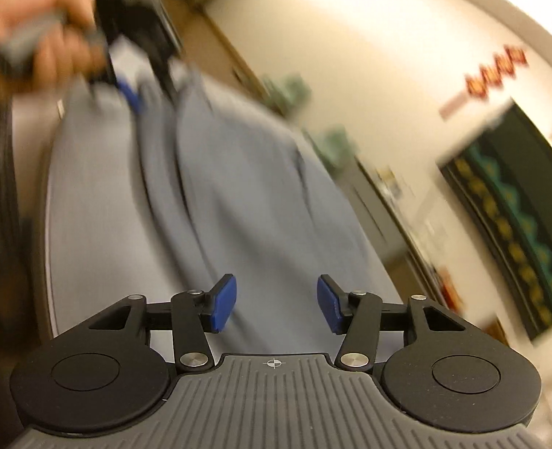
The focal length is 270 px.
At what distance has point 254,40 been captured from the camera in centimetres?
272.0

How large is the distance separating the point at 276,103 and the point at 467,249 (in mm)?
1866

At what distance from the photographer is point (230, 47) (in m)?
2.91

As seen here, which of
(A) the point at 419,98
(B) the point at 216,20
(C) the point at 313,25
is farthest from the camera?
(B) the point at 216,20

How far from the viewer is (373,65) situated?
6.343 ft

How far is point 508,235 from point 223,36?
384.7 cm

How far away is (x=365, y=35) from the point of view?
6.468ft

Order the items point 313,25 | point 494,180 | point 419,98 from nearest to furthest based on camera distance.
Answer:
1. point 494,180
2. point 419,98
3. point 313,25

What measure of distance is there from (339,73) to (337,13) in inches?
32.62

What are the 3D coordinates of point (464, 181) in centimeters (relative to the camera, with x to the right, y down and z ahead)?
(122.8, -28.2, 146.1)

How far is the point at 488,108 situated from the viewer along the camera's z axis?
1409 mm

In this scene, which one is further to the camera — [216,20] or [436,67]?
[216,20]

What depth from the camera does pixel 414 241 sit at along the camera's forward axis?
56.94 inches

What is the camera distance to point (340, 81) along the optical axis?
210.2 centimetres

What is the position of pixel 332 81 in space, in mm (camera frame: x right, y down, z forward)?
(499, -1264, 2140)

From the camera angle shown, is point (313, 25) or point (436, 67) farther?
point (313, 25)

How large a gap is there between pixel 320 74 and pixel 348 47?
1.282 ft

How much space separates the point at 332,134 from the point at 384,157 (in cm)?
46.3

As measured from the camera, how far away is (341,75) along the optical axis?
2097 mm

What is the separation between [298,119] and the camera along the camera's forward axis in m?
2.32

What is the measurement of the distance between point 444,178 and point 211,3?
4193mm

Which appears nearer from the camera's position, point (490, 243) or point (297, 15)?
point (490, 243)

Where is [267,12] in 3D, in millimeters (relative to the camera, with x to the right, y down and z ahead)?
(-103, -2635, 2650)
